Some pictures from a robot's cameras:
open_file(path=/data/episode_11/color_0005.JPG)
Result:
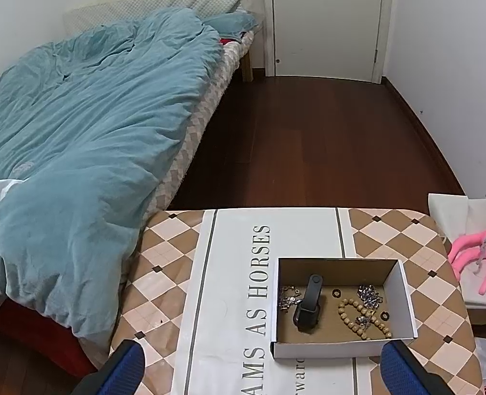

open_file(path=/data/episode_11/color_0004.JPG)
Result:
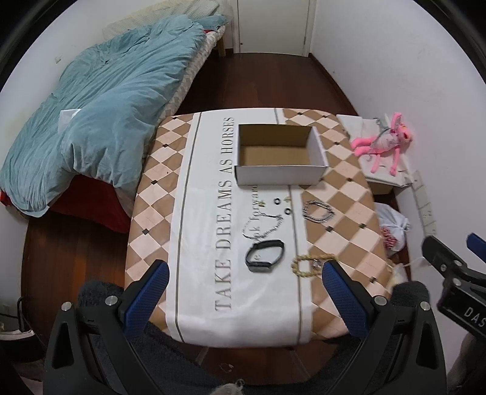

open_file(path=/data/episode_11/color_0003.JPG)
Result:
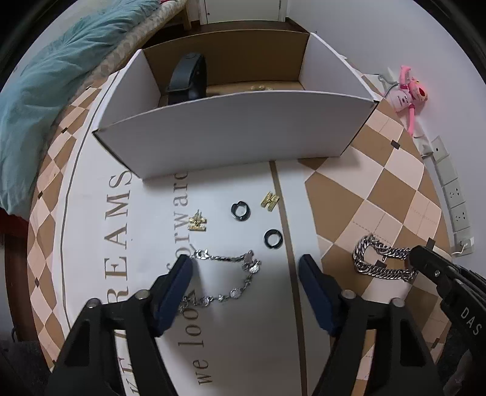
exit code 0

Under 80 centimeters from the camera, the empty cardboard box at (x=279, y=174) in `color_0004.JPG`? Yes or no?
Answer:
Yes.
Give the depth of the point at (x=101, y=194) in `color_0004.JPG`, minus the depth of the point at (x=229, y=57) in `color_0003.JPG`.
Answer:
27.8 centimeters.
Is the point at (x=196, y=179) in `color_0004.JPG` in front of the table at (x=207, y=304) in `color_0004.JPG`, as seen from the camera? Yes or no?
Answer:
No.
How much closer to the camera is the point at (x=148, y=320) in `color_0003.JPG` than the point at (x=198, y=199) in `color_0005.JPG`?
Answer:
119.6 centimeters.
